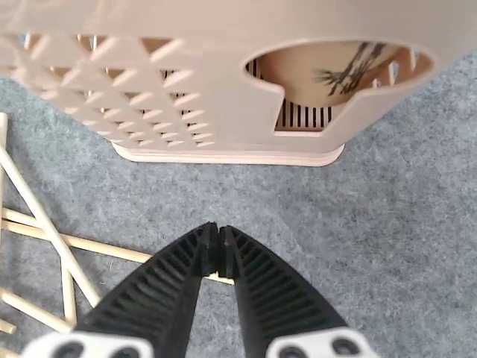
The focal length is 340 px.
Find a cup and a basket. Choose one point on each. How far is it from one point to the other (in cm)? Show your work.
Cup: at (335, 71), depth ≈ 10.2 cm
Basket: at (223, 89), depth ≈ 10.6 cm
Difference in the image plane ≈ 3.4 cm
Depth difference = 10.6 - 10.2 = 0.4 cm
Straight-line distance = √(difference in the image plane² + depth difference²) = √(3.4² + 0.4²) = 3.4 cm
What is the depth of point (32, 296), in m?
0.194
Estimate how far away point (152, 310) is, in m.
0.083
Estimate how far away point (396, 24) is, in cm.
6.9
